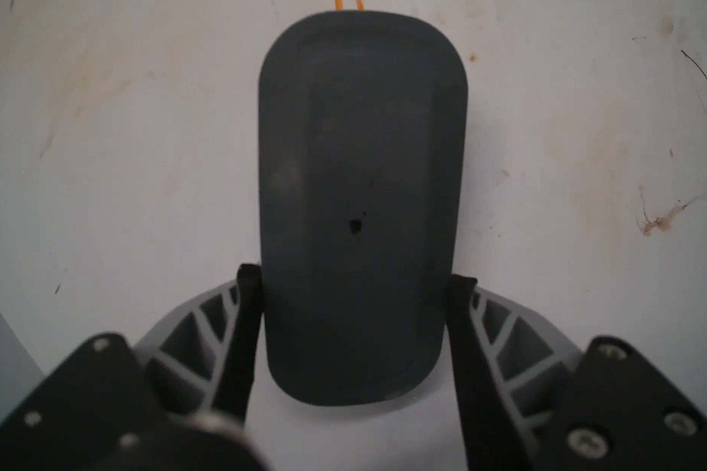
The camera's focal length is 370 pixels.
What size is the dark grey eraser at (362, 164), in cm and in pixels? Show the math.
Real size ≈ 12.0 cm
Opposite edges: (362, 10), (362, 404)
Size in pixels = 404 - 10 = 394 px
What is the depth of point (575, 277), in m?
0.150
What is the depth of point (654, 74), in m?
0.132
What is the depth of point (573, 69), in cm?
12.7
